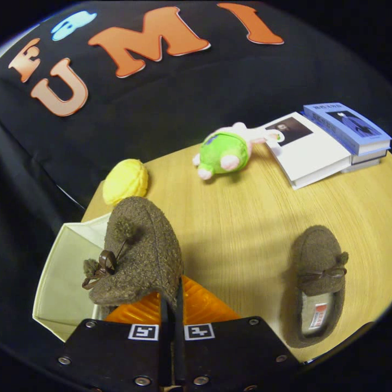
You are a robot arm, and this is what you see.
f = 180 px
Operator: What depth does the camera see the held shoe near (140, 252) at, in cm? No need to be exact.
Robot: Maybe 12cm.
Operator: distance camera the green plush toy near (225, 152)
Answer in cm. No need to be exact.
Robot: That's 37cm.
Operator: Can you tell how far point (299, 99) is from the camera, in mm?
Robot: 502mm, roughly.
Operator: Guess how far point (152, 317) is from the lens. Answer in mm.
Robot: Roughly 74mm from the viewpoint.
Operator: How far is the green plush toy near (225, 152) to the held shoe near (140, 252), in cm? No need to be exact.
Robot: 31cm or so.
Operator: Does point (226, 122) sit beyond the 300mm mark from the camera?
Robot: yes
